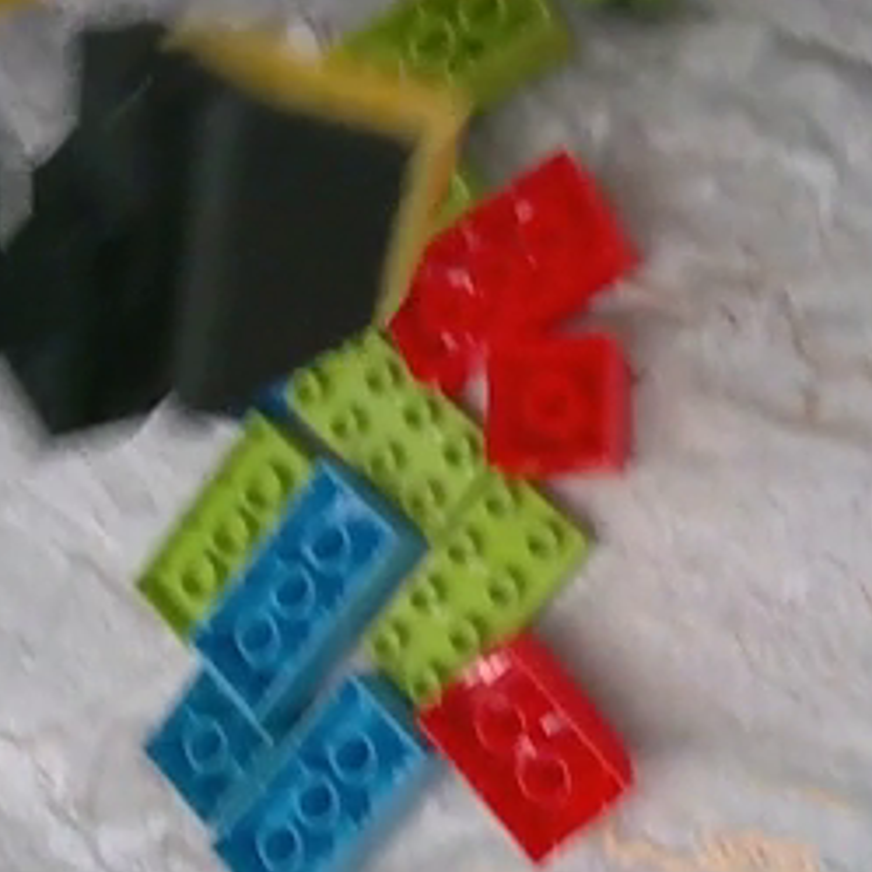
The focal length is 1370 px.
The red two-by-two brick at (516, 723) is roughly 46 mm across.
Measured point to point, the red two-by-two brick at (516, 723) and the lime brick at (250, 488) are 109 mm apart.
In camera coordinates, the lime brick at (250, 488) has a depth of 385 mm.
